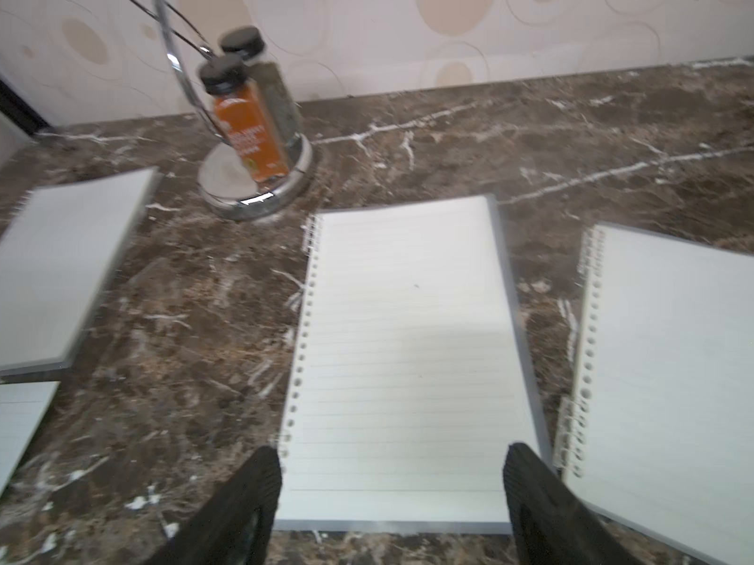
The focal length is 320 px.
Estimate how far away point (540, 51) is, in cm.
44.3
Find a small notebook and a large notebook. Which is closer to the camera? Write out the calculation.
Small notebook: at (413, 401), depth ≈ 23.5 cm
Large notebook: at (59, 248), depth ≈ 38.0 cm
Comparison: 23.5 < 38.0
Answer: small notebook
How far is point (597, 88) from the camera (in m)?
0.401
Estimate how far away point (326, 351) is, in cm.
26.4
